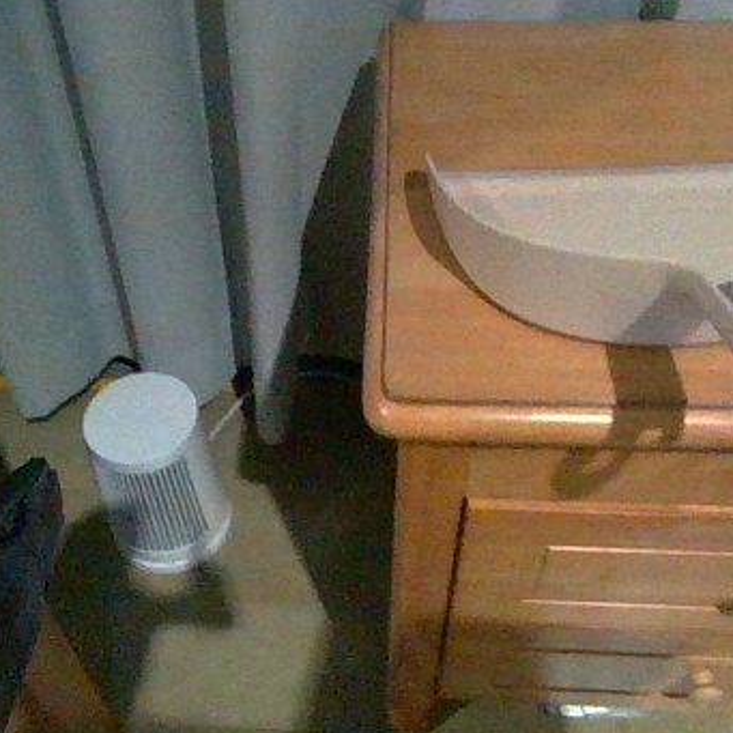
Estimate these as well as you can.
how much left or right till im lined up with the dustpan
Answer in cm.
=> right by 16.2 cm
how far till the fingertips are even with the dustpan
Answer in cm.
=> 36.3 cm
